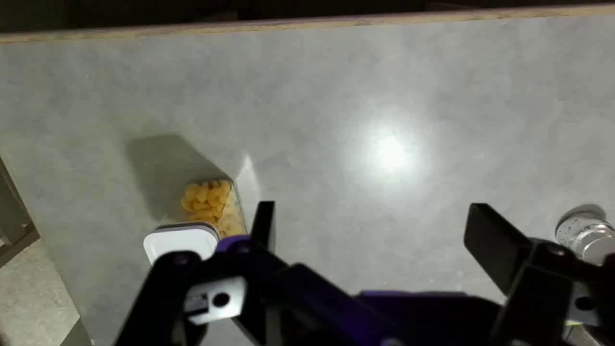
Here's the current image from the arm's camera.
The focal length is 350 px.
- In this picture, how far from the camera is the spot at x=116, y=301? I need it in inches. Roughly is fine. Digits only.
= 31
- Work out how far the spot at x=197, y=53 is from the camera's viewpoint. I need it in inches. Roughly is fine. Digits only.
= 21
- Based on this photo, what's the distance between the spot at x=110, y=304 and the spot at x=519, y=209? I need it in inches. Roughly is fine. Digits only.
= 34
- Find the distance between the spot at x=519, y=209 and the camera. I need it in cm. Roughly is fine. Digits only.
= 64
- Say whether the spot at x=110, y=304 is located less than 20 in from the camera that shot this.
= No.
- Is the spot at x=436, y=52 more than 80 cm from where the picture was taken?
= No.
